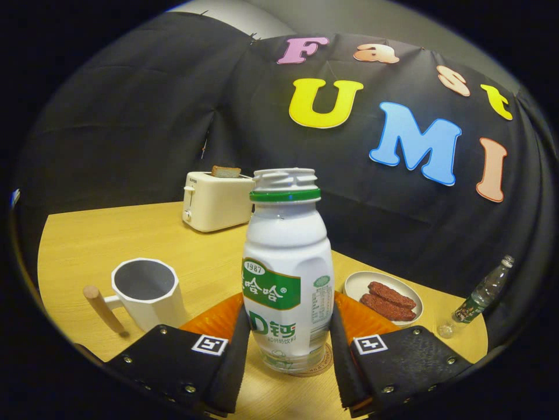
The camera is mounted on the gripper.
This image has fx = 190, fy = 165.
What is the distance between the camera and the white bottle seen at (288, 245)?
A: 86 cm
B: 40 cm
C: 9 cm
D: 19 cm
C
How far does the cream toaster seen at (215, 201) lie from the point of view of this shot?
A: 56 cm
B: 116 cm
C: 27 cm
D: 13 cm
A
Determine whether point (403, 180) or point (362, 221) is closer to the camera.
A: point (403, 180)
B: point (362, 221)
A
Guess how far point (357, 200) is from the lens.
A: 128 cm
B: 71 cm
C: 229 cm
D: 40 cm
B
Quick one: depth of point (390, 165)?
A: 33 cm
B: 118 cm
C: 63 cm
C
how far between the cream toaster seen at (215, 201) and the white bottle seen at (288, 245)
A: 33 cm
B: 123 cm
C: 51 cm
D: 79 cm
C
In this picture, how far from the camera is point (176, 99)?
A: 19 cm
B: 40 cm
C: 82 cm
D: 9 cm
C
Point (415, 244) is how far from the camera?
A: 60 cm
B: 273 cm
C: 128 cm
A
